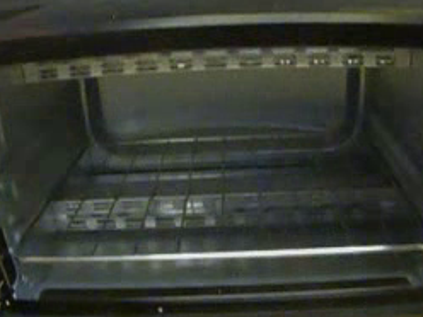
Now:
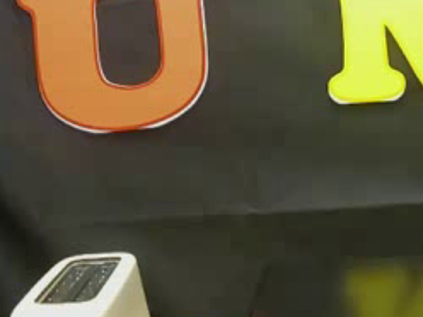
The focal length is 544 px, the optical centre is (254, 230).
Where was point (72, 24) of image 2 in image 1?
out of view
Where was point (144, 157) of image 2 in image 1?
out of view
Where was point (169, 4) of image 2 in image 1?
out of view
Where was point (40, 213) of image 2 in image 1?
out of view
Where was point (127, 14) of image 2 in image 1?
out of view
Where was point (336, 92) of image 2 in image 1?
out of view
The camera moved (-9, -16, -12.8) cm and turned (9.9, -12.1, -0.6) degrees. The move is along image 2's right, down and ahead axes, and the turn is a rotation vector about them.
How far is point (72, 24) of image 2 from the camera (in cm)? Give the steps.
Same point in image 1: out of view, so can't triangulate
Depth ~ 70.1 cm
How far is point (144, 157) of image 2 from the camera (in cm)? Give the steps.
Same point in image 1: out of view, so can't triangulate
Depth ~ 75.0 cm
